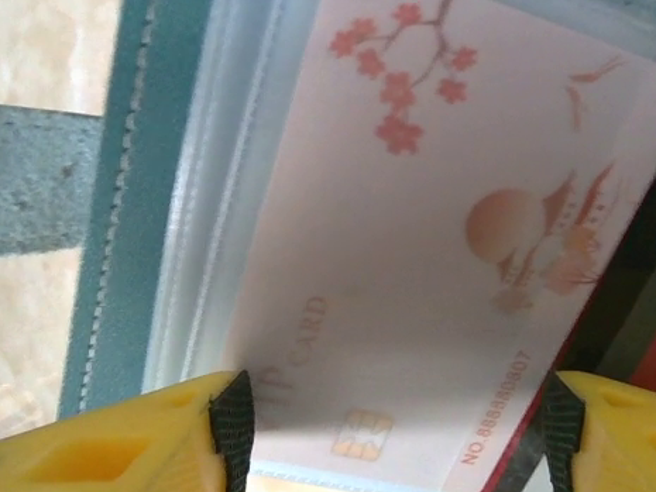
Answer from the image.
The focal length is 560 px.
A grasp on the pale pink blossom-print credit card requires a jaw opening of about 51mm.
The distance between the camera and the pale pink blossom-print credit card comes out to 74mm.
